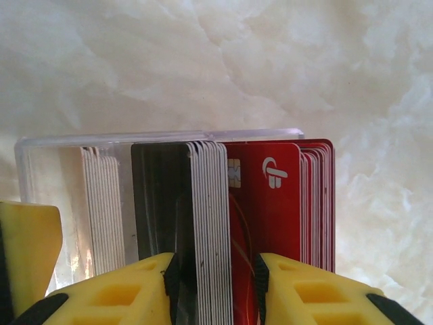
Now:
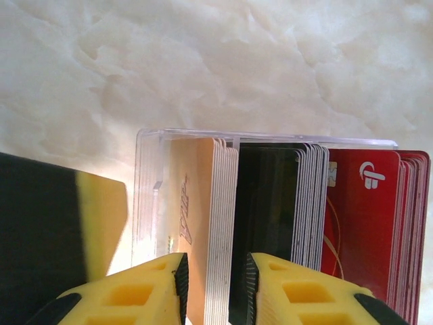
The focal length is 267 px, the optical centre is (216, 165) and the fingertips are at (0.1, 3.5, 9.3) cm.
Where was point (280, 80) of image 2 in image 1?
[181, 61]
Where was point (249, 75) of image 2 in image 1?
[144, 57]
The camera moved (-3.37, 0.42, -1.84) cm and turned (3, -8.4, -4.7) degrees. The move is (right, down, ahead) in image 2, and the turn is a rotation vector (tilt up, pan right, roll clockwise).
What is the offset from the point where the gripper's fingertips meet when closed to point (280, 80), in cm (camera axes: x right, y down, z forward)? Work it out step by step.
Match in image 1: (181, 61)
Lens distortion: small
With the camera's turn undone = (181, 61) rotated by (-3, 8.4, 4.7) degrees = (228, 77)
Shift in x = 228 − 280 = -52 px
Pixels from centre = 228 − 216 = 12 px
Depth = (focal length × move right − pixels from centre × move ahead) / shift = (267 × (-3.37) − 12 × (-1.84)) / (-52) = (-899.79 − (-22.08)) / (-52) = -877.71 / (-52) = 16.9 cm
Right of the camera = (x − centre x) × depth / focal length = (280 − 216) × 16.9 / 267 = 4.1 cm
Down from the camera = (y − centre y) × depth / focal length = (80 − 165) × 16.9 / 267 = -5.4 cm
Offset = (right, down, depth) − fingertips = (4.1, -5.4, 16.9) − (0.1, 3.5, 9.3) = (4.0, -8.9, 7.6) cm
Between the fingers? no
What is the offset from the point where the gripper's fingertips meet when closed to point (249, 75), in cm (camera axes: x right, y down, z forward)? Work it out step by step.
Match in image 1: (144, 57)
Lens distortion: small
With the camera's turn undone = (144, 57) rotated by (-3, 8.4, 4.7) degrees = (194, 72)
Shift in x = 194 − 249 = -55 px
Pixels from centre = 194 − 216 = -22 px
Depth = (focal length × move right − pixels from centre × move ahead) / shift = (267 × (-3.37) − (-22) × (-1.84)) / (-55) = (-899.79 − 40.48) / (-55) = -940.27 / (-55) = 17.1 cm
Right of the camera = (x − centre x) × depth / focal length = (249 − 216) × 17.1 / 267 = 2.1 cm
Down from the camera = (y − centre y) × depth / focal length = (75 − 165) × 17.1 / 267 = -5.8 cm
Offset = (right, down, depth) − fingertips = (2.1, -5.8, 17.1) − (0.1, 3.5, 9.3) = (2.0, -9.3, 7.8) cm
Between the fingers? no
